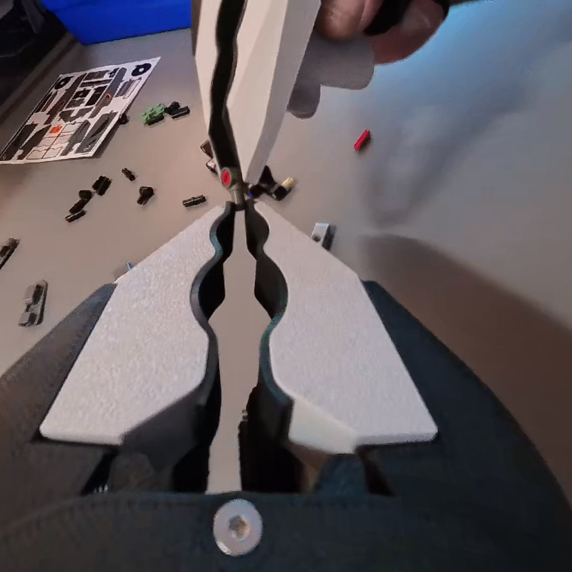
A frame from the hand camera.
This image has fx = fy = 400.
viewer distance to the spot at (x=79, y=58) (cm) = 45.9
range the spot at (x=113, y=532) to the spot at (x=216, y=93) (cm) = 13.9
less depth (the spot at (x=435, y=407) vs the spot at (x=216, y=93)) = spot at (x=435, y=407)
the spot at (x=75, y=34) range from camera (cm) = 45.8
